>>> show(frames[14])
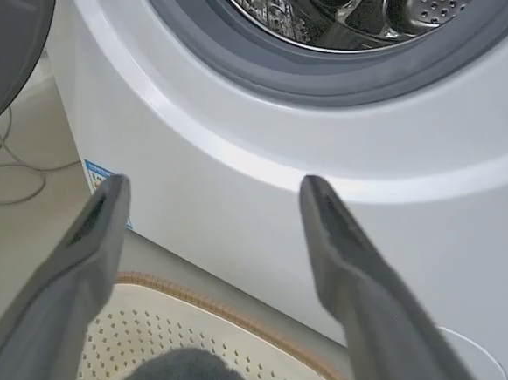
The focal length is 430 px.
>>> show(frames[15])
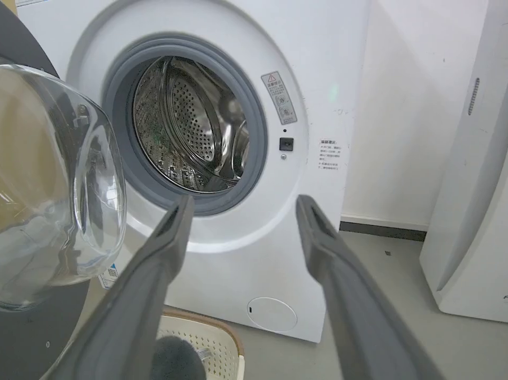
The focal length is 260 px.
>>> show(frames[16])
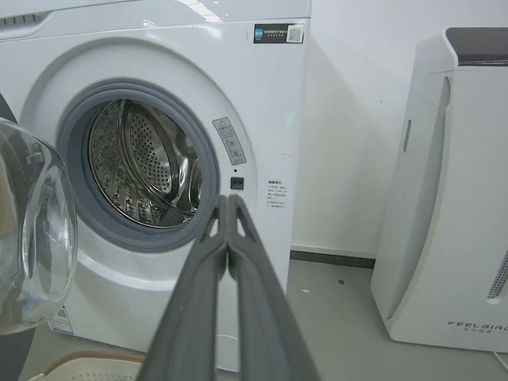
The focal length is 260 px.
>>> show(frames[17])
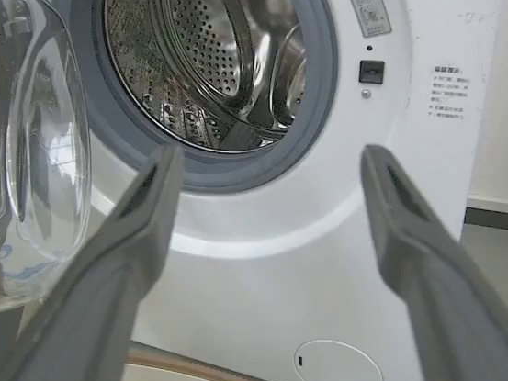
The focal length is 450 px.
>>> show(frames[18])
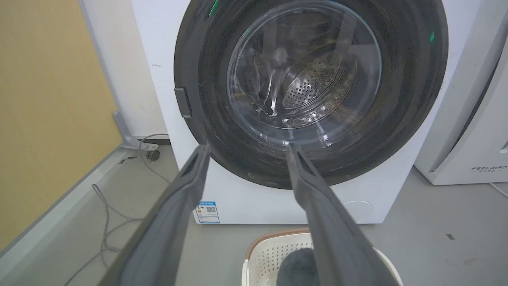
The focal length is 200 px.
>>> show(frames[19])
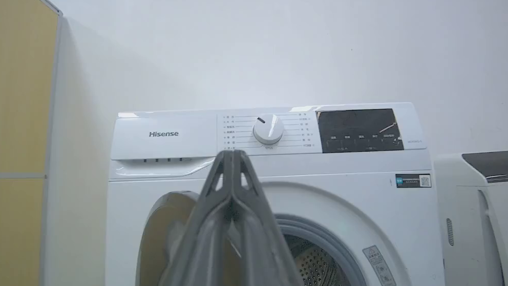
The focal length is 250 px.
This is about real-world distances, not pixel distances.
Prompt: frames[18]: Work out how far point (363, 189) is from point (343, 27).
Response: About 41.3 cm

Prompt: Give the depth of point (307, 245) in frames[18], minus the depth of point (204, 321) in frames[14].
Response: 6.6 cm

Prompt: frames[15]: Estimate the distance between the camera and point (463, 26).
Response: About 67.9 cm

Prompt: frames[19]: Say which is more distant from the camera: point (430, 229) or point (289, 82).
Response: Point (289, 82)

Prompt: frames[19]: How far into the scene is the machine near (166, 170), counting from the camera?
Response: About 45.0 cm

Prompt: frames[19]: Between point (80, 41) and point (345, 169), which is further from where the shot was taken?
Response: Point (80, 41)

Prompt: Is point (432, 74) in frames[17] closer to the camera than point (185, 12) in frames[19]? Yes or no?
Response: Yes

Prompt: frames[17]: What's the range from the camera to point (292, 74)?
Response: About 81.5 cm

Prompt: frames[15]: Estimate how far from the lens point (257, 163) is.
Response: About 45.6 cm

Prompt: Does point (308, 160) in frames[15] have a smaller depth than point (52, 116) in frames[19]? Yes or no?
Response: Yes

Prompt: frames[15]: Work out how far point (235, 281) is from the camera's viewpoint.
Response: About 57.0 cm

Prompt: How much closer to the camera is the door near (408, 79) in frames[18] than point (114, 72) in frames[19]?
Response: 61.3 cm

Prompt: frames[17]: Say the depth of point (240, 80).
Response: About 86.8 cm

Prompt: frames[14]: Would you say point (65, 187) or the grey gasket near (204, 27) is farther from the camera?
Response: Point (65, 187)

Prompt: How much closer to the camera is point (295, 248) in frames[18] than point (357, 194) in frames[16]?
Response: 45.2 cm

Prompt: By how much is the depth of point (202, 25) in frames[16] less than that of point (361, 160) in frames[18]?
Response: 5.9 cm

